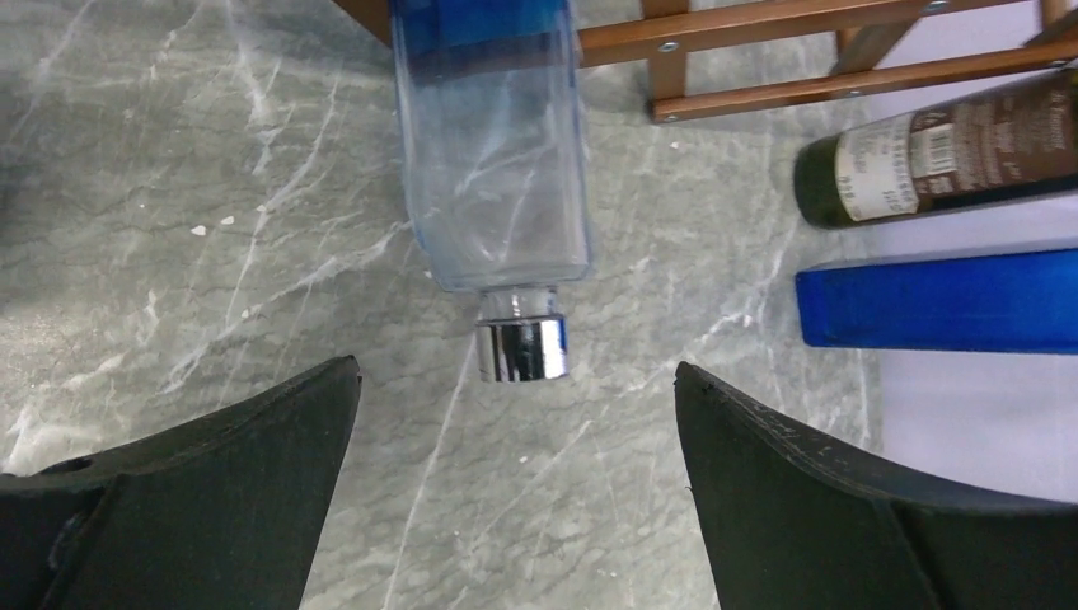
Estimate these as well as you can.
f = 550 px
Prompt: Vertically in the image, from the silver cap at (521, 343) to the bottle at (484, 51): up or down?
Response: up

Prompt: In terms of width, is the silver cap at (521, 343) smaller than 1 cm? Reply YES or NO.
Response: NO

